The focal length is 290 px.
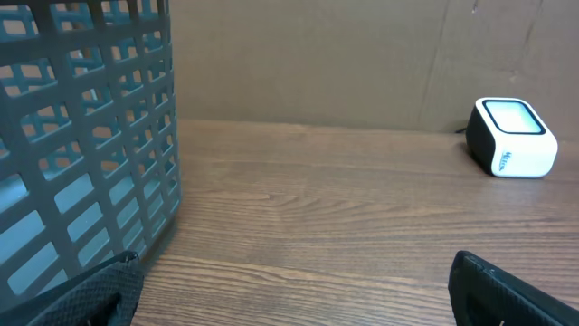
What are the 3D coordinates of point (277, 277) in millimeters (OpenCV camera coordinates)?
(-13, 113, 292)

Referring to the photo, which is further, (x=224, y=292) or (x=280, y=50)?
(x=280, y=50)

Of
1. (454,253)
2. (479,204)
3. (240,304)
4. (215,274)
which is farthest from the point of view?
(479,204)

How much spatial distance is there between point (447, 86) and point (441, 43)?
0.270 feet

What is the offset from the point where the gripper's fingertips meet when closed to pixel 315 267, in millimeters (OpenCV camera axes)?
(27, 73, 207)

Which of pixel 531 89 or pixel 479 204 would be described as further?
pixel 531 89

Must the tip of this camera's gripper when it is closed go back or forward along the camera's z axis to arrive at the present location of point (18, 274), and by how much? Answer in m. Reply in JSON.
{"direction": "forward", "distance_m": 0.056}

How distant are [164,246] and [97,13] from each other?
0.238 m

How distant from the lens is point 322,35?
21.40 inches

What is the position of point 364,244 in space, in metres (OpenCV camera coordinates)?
(0.083, 0.091, 0.331)

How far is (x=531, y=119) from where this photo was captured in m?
0.455

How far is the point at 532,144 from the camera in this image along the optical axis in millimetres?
424

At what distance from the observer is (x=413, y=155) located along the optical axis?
1.668 feet

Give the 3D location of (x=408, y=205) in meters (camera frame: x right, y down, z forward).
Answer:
(0.158, 0.055, 0.391)

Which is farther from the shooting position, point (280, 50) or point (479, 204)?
point (280, 50)

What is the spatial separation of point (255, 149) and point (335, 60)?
23.1cm

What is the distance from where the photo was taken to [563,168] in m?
0.471

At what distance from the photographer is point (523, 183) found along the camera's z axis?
0.435 meters

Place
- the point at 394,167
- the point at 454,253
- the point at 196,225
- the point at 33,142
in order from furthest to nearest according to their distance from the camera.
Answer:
the point at 394,167 → the point at 196,225 → the point at 454,253 → the point at 33,142

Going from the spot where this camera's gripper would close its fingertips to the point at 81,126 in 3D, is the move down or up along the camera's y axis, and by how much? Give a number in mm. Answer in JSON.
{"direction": "up", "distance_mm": 56}

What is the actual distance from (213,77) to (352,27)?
0.956 feet

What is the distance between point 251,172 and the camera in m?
0.459

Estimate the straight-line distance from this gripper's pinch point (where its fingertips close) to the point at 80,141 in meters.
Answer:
0.154

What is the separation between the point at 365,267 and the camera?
302 millimetres

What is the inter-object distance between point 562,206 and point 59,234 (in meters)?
0.546

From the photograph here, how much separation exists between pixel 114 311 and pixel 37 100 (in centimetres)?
12.5

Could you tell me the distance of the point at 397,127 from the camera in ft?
1.994
